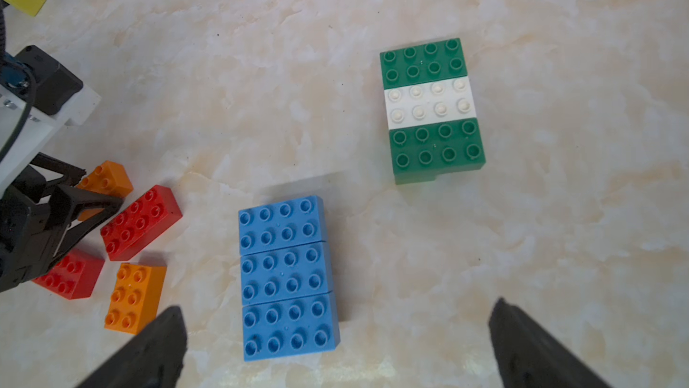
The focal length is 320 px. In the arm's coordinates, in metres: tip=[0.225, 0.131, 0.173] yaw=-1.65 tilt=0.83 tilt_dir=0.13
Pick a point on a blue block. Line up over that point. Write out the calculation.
Blue block: at (285, 279)
Going straight down, the gripper lands at: (389, 296)
Offset right in the picture ≈ -0.070 m
Offset up in the picture ≈ 0.010 m
Picture right, in the arm's axes = (cos(yaw), sin(yaw)) = (cos(-1.65), sin(-1.65)) = (-0.079, -0.997)
Picture up, in the arm's axes = (-sin(yaw), cos(yaw)) = (0.997, -0.079)
Move = offset right × picture right + offset up × picture up = -0.070 × (-0.079, -0.997) + 0.010 × (0.997, -0.079) = (0.015, 0.069) m
Goal = tip + move = (0.225, 0.131) + (0.015, 0.069) = (0.240, 0.200) m
Distance to move = √(0.015² + 0.069²) = 0.071 m
Lined up to begin with (within 0.02 m)? 0.071 ≥ 0.02, so no
